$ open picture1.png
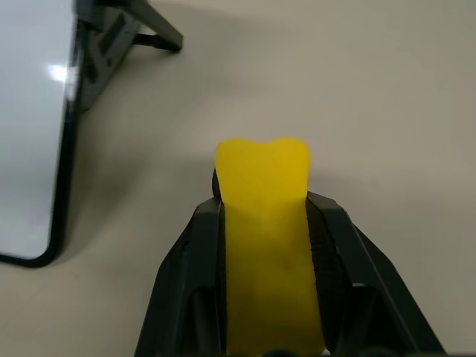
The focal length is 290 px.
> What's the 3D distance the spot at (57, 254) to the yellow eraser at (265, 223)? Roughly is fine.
roughly 11 centimeters
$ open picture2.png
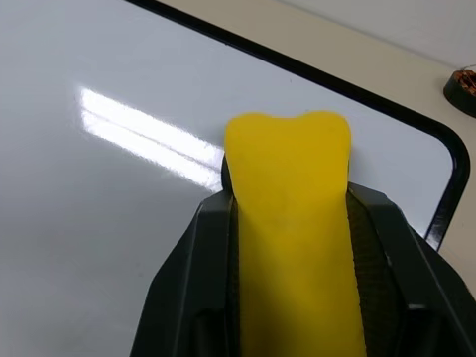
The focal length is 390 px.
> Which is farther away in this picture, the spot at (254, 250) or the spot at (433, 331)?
The spot at (254, 250), I'd say.
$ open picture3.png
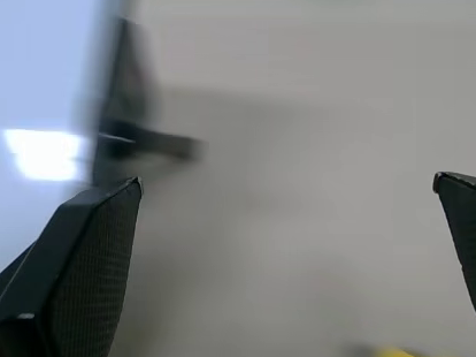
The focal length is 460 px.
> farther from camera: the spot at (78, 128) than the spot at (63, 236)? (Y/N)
Y
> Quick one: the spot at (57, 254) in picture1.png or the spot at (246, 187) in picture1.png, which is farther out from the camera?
The farther one is the spot at (57, 254) in picture1.png.
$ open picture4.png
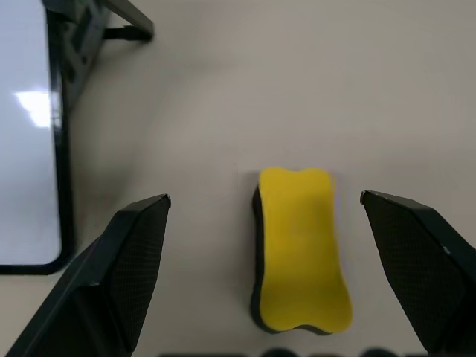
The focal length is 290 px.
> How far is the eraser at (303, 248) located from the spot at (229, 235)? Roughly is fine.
Somewhere around 4 centimeters.
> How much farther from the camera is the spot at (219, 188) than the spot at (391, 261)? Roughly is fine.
The gap is 7 centimeters.
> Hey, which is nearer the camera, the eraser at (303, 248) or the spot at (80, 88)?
The eraser at (303, 248) is nearer.
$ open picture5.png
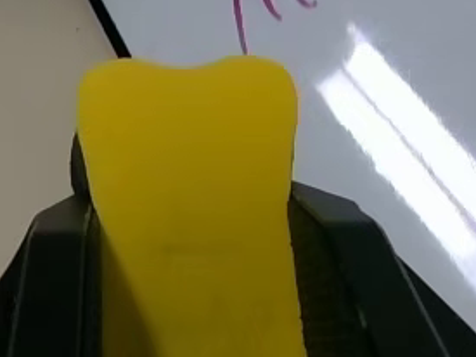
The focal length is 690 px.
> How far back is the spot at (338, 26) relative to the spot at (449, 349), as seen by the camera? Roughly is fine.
Just about 14 centimeters.
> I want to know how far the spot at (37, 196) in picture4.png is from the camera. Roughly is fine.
Somewhere near 13 centimeters.
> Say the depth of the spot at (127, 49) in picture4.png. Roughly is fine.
18 centimeters.
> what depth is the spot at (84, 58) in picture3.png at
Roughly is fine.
About 18 centimeters from the camera.
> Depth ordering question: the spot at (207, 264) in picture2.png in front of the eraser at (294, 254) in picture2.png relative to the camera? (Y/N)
Y
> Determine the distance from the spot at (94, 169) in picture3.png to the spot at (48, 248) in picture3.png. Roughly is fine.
It's about 11 centimeters.
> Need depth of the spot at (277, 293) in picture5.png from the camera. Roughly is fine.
Its depth is about 9 centimeters.
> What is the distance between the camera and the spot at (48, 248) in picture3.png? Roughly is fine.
7 centimeters, roughly.
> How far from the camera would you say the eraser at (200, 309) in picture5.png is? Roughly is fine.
Approximately 9 centimeters.
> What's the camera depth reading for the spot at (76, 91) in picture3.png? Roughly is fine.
Depth: 18 centimeters.
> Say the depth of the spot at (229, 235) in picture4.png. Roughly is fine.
It's roughly 15 centimeters from the lens.
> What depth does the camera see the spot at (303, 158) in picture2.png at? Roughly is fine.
Approximately 10 centimeters.
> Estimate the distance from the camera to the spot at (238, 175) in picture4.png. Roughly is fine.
Estimated at 16 centimeters.
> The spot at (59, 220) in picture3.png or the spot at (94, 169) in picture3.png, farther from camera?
Farther: the spot at (94, 169) in picture3.png
